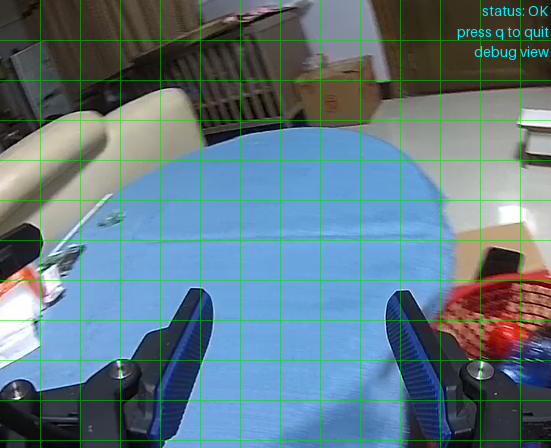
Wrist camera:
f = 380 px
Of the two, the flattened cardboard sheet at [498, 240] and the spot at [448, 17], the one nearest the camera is the flattened cardboard sheet at [498, 240].
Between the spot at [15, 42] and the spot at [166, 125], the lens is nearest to the spot at [166, 125].
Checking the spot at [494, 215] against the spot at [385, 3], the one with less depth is the spot at [494, 215].
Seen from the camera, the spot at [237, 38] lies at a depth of 2.11 m.
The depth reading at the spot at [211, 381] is 0.38 m.
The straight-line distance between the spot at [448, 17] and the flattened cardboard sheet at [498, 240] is 2.18 m.
